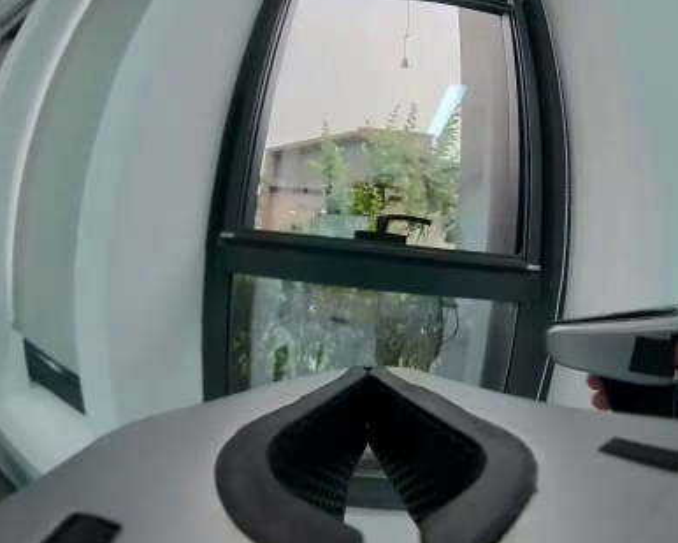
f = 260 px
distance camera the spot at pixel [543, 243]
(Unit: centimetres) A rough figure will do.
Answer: That's 53 cm.
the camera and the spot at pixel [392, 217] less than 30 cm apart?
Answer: Nope
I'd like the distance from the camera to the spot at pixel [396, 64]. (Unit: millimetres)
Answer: I'd estimate 585 mm.
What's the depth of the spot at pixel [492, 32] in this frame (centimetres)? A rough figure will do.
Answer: About 53 cm from the camera.
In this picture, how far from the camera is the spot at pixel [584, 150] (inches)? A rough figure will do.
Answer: It's 16 in away.
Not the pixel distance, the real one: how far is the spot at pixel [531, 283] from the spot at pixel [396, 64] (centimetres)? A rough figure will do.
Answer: Somewhere around 68 cm.
